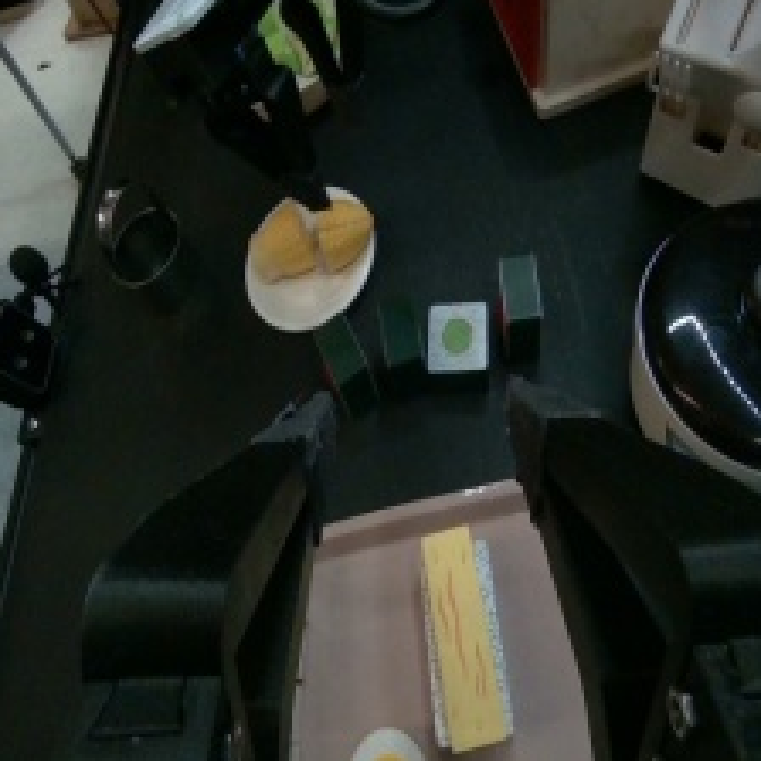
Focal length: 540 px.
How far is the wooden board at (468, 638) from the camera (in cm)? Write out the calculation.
Physical size ~ 3.2 cm
Endpoints: (429, 643), (496, 636)
Size in pixels = sqrt((496 - 429)**2 + (643 - 636)**2) = 67 px
Distance from the camera = focal length * physical size / size in pixels = 540 * 3.2 / 67 = 25.8 cm
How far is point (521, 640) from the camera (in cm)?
27.5
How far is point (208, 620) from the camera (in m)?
0.07
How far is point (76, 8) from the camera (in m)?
1.87
